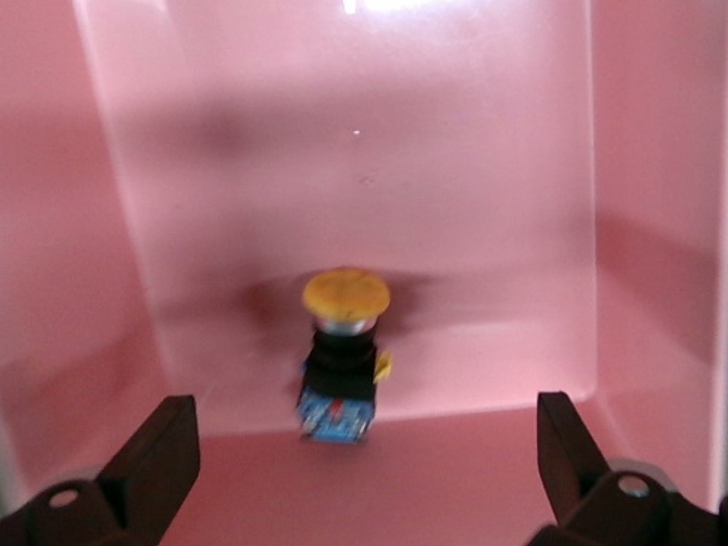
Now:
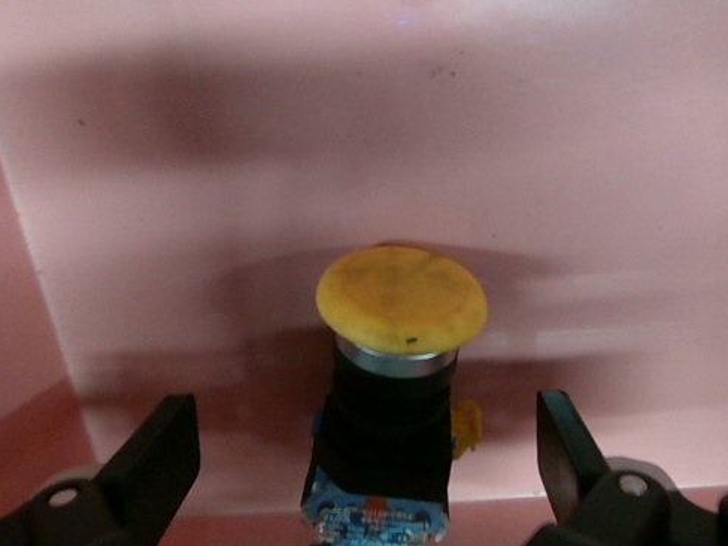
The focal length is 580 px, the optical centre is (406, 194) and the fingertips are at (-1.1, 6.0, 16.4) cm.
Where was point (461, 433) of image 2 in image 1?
[381, 369]
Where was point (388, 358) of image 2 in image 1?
[339, 326]
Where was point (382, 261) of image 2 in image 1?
[337, 277]
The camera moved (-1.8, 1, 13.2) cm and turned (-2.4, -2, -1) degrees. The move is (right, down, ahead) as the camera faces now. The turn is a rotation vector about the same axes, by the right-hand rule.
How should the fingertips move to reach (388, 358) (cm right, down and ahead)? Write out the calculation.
In image 1: (339, 326)
Lens distortion: small
Corrected for the turn = (339, 326) rotated by (2.4, 2, 1) degrees = (358, 299)
Disparity in y = 299 - 358 = -59 px
Pixels from centre = 299 - 194 = 105 px
Depth = (focal length · move down - pixels from centre · move ahead) / disparity = (580 · 1 - 105 · 13.2) / (-59) = (580 - 1386) / (-59) = -806 / (-59) = 13.7 cm
Right of the camera = (x - centre x) · depth / focal length = (388 - 406) · 13.7 / 580 = -0.4 cm
Down from the camera = (y - centre y) · depth / focal length = (358 - 194) · 13.7 / 580 = 3.9 cm
From the fingertips = (right, down, depth) - fingertips = (-0.4, 3.9, 13.7) - (-1.1, 6.0, 16.4) = (0.7, -2.1, -2.7) cm
Would closing now pinch that exact spot? no
